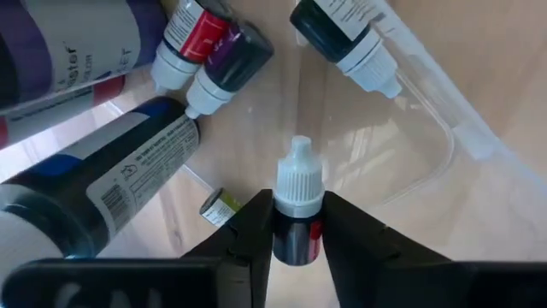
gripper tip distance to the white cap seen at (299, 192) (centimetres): 2.3
